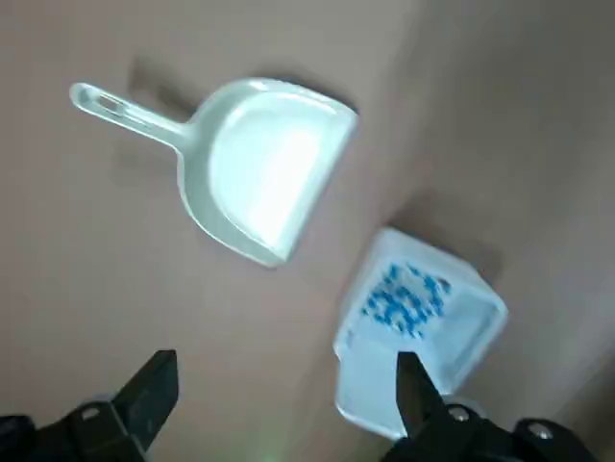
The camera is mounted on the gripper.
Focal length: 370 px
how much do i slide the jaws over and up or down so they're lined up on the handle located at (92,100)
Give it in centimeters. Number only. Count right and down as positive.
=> -25.3, -17.4
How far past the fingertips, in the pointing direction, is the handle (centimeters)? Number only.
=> 30.0
